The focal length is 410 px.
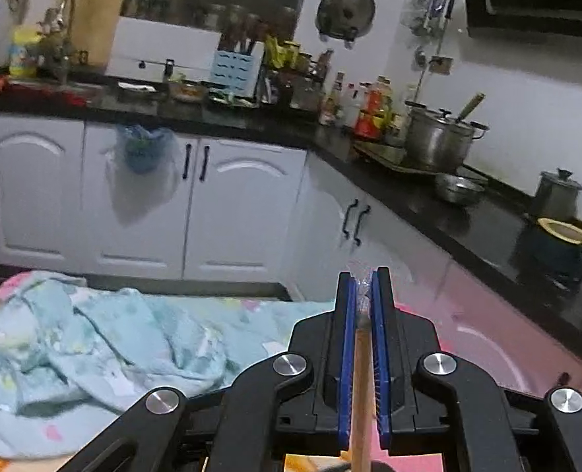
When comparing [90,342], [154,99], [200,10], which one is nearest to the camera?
[90,342]

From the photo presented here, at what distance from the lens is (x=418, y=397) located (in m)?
0.071

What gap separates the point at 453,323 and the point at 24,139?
1.383m

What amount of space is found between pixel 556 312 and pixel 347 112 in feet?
4.919

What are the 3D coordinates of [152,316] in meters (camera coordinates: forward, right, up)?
(0.565, -0.205, -0.119)

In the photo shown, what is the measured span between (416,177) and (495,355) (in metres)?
0.606

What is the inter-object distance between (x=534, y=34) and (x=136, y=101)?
1.477 meters

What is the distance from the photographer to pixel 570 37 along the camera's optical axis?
924 mm

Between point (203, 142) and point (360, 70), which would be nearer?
point (203, 142)

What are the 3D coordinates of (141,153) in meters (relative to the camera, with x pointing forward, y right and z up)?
(1.244, -0.493, 0.252)

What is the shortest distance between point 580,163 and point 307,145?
0.955 metres

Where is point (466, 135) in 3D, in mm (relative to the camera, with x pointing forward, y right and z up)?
(1165, 547, 313)

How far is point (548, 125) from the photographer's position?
1102 mm

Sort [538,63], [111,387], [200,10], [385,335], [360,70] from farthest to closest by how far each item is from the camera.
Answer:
[360,70] → [200,10] → [538,63] → [111,387] → [385,335]

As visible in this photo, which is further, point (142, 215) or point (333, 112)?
point (333, 112)

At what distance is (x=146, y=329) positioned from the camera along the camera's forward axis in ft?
1.776

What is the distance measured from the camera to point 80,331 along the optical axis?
50.5cm

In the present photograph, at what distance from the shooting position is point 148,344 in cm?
51.5

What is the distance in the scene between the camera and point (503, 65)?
127.3 cm

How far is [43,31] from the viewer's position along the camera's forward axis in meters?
1.180

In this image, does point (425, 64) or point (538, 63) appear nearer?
point (538, 63)

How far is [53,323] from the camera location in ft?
1.682

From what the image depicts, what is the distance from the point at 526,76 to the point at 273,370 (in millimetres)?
1486
